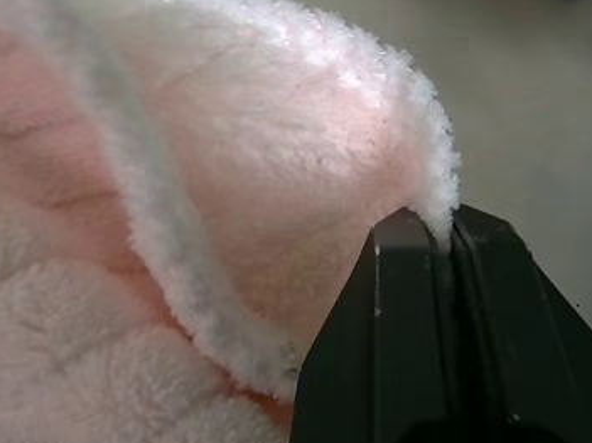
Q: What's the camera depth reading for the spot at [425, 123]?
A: 9.8 cm
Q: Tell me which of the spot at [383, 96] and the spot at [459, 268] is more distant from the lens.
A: The spot at [383, 96]
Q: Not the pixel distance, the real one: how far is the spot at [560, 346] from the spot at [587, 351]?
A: 0.3 cm
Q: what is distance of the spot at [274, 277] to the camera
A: 10.6 cm
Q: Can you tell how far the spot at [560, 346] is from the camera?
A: 6.5 cm
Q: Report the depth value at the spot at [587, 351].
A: 6.4 cm
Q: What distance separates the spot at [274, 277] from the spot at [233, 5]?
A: 4.6 cm
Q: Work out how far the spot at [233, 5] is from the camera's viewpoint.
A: 11.2 cm
